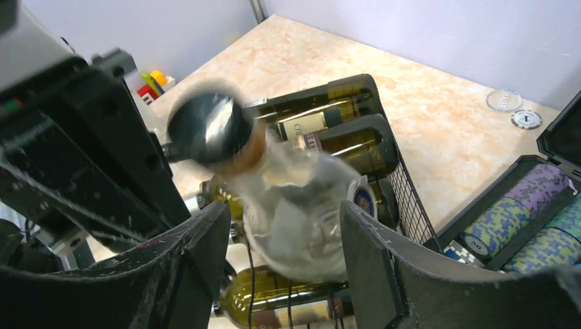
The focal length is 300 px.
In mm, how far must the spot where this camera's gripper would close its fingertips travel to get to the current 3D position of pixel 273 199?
28

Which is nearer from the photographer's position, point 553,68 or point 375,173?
point 375,173

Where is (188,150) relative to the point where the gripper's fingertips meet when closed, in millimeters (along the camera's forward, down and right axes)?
(7, -29, -50)

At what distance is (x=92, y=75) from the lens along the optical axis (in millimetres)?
124

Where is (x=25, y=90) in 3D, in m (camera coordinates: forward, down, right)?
(0.116, -0.030, -0.105)

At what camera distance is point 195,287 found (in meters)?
0.091

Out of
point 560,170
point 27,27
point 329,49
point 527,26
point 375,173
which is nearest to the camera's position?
point 27,27

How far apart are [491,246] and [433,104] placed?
293mm

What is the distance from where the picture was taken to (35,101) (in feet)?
0.369

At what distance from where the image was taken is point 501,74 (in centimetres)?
49.7

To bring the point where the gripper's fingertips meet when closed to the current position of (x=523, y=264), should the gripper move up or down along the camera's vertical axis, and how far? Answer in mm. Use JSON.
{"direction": "down", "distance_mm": 81}

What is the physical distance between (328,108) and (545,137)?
0.282m

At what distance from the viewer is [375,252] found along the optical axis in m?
0.084

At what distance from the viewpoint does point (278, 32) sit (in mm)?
802

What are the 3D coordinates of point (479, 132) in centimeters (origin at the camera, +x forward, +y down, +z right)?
(47.8, -5.5, 30.7)

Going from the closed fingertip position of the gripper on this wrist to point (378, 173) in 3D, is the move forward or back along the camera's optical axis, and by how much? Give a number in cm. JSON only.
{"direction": "forward", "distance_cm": 15.2}

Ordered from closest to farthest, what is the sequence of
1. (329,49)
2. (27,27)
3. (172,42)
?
(27,27)
(329,49)
(172,42)

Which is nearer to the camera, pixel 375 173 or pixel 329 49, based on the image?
pixel 375 173

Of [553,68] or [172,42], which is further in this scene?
[172,42]

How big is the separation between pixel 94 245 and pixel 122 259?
1.883 feet

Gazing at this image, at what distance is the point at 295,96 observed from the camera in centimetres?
36.5

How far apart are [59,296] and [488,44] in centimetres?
60.6

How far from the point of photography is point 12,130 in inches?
4.14

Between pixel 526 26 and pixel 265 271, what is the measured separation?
19.73 inches

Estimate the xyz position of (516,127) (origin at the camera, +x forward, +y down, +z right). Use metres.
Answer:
(0.466, -0.063, 0.360)

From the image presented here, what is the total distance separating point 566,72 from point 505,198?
0.791ft

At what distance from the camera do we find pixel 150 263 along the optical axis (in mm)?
71
